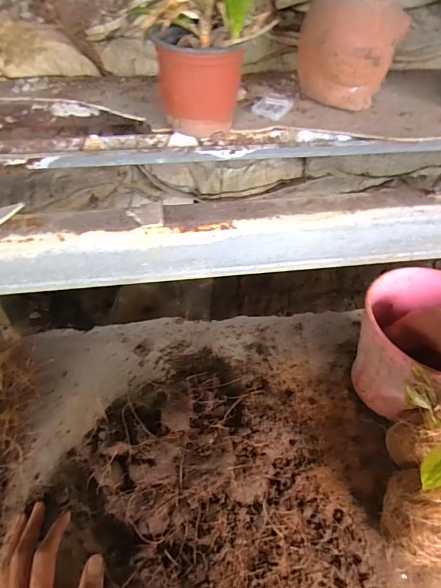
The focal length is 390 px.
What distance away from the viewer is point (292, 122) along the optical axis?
0.529m

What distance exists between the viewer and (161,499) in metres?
0.399

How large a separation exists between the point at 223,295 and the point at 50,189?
491 mm

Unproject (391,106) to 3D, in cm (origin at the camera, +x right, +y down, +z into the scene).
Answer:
(24.8, -27.1, 56.4)

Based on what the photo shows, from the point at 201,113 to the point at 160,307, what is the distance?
0.549 metres

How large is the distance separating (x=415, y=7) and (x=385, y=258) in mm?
490

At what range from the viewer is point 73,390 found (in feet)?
1.687

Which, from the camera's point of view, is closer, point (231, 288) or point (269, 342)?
point (269, 342)

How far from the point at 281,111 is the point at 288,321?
301 millimetres

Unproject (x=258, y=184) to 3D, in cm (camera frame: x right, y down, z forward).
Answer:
(8.4, -23.9, 84.8)

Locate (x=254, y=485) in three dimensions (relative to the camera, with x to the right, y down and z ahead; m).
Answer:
(0.037, 0.205, 0.416)

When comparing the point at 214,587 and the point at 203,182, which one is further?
the point at 203,182

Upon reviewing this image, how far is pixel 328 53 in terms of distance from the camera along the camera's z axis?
495mm

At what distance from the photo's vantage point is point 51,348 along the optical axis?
21.82 inches

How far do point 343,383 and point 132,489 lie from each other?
11.75 inches

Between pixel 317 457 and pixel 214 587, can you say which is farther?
pixel 317 457

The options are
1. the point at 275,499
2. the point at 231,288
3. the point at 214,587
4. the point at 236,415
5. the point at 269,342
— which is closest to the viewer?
the point at 214,587

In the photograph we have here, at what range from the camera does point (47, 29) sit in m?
0.605

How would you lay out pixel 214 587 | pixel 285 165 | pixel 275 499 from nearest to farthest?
1. pixel 214 587
2. pixel 275 499
3. pixel 285 165

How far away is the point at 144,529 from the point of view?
390 mm

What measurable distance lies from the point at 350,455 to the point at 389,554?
0.100 m

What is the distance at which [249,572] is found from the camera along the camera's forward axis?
379mm

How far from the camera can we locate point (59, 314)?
3.506 ft
